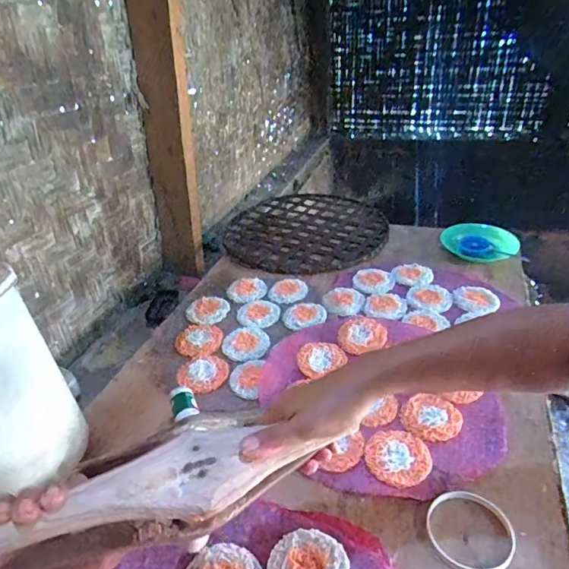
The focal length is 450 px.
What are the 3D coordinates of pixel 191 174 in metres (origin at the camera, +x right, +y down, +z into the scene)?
(-0.218, -0.257, 1.056)

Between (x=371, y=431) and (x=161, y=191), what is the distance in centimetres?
72.5

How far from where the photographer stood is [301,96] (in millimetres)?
1923

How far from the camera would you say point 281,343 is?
77.8 cm

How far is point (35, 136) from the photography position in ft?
2.440

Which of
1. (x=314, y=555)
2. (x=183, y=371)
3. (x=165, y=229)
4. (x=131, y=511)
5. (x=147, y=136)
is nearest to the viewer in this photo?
(x=131, y=511)

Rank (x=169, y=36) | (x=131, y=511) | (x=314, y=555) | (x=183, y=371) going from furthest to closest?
(x=169, y=36), (x=183, y=371), (x=314, y=555), (x=131, y=511)

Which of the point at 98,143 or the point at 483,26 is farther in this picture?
the point at 483,26

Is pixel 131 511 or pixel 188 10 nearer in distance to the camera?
pixel 131 511

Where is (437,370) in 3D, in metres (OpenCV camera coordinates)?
(0.136, 0.076, 0.405)

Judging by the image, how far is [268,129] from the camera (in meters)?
1.657

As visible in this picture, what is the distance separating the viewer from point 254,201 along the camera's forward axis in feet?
5.373

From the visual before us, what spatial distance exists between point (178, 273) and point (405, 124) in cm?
152.0

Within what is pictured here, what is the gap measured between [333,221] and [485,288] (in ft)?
1.412

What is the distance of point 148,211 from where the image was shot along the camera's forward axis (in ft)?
3.504

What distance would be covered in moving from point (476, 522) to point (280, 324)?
0.443 m

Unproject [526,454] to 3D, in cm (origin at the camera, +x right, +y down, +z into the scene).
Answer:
(31.0, 21.9, 59.0)

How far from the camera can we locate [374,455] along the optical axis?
1.947ft

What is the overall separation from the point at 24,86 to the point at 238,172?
0.864m

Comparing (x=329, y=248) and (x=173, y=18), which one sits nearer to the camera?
(x=173, y=18)

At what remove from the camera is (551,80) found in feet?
7.034

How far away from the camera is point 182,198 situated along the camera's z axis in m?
1.056

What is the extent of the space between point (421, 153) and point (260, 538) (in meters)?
2.011
